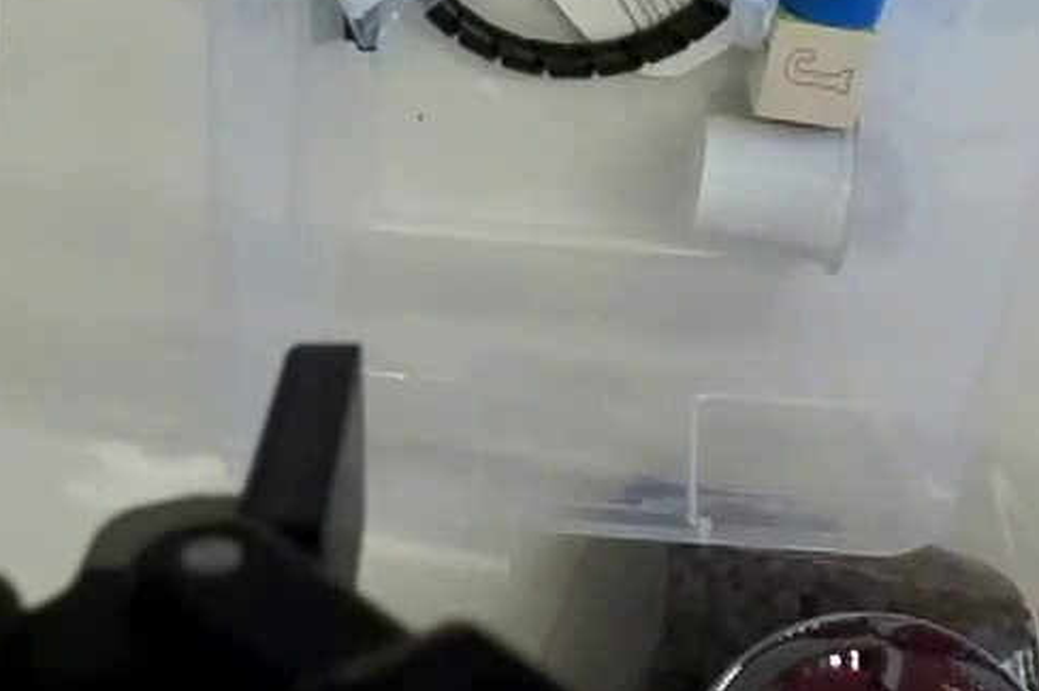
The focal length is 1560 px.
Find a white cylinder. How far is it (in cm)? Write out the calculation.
Position in the image: (779, 169)
Endpoints: (701, 182), (849, 200)
Size in pixels = sqrt((849 - 701)^2 + (200 - 182)^2) = 149 px
Real size ≈ 4.3 cm
Distance from the camera = focal length * real size / size in pixels = 1560 * 4.3 / 149 = 45.0 cm
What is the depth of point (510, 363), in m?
0.544
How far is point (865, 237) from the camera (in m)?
0.510
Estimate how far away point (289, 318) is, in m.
0.538
